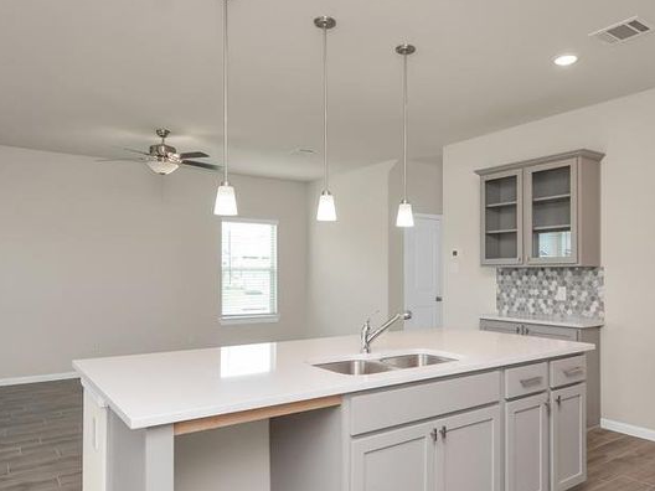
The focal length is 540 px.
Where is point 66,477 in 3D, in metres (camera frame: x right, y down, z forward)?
(-1.65, 1.49, 3.52)

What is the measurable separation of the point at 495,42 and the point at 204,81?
2100 mm

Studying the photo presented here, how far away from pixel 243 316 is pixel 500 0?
19.7 ft

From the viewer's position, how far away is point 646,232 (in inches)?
156

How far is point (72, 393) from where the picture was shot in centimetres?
585

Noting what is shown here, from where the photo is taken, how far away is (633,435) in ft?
12.9

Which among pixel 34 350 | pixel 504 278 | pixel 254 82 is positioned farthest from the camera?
pixel 34 350

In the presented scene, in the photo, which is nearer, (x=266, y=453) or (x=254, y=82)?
(x=266, y=453)

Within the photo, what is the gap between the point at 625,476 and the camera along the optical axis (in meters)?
3.14

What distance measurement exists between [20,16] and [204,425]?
265 centimetres

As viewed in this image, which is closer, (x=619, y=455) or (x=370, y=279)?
(x=619, y=455)

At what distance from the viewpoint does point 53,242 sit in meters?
6.62

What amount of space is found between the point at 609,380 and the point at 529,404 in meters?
2.05

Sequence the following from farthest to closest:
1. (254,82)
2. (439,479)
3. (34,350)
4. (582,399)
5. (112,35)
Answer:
(34,350) > (254,82) > (112,35) > (582,399) > (439,479)

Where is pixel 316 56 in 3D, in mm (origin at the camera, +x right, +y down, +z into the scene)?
(-56, -1228, 3591)

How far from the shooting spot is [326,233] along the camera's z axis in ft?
26.4

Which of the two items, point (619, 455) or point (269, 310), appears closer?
point (619, 455)

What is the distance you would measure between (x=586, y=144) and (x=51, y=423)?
5128mm

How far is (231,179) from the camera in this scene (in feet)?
26.0

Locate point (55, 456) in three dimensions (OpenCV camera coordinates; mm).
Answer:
(-1912, 1505, 3924)

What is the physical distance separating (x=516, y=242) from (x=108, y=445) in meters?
3.86

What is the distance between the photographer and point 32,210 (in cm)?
653

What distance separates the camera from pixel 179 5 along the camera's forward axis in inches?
117
